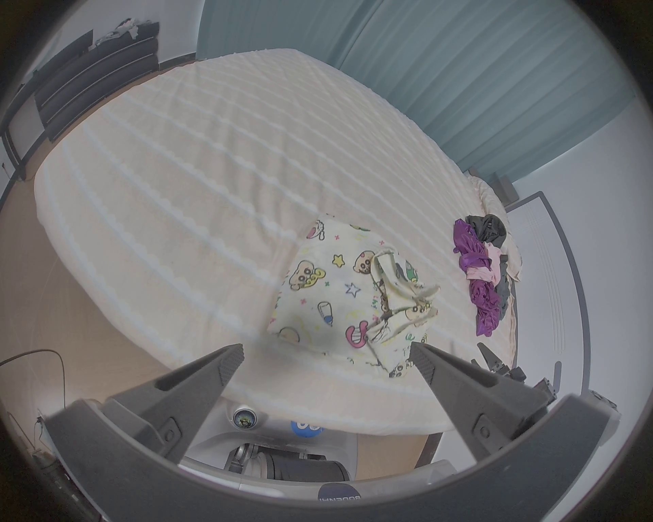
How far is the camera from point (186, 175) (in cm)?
23.3

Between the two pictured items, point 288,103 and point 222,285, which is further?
point 288,103

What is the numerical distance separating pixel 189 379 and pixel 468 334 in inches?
25.42

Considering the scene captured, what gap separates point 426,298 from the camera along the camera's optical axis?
24.3 cm

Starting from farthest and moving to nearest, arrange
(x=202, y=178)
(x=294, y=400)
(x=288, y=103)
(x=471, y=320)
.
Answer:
1. (x=471, y=320)
2. (x=288, y=103)
3. (x=202, y=178)
4. (x=294, y=400)

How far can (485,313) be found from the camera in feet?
1.51

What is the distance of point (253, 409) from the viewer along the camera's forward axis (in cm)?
18.7

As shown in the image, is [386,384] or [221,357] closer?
[221,357]

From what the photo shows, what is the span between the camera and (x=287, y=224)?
286mm

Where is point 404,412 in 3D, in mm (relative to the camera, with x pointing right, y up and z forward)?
(156, -300, 264)

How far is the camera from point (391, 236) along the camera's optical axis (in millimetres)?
384

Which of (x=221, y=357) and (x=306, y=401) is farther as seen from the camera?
(x=306, y=401)

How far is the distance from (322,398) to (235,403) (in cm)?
12.3

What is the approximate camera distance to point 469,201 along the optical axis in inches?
30.12

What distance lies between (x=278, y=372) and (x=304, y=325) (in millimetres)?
81

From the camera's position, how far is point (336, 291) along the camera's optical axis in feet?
0.81

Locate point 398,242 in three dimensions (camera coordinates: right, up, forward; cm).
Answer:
(16.8, 4.4, 38.8)

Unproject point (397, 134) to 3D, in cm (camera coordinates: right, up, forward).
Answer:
(31.0, 55.6, 63.5)

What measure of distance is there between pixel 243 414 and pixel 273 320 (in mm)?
140

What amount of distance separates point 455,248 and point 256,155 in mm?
631

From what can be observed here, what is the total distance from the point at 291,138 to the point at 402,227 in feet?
1.12

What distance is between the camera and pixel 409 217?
0.44 m

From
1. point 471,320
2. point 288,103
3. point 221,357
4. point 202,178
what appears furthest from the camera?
point 471,320
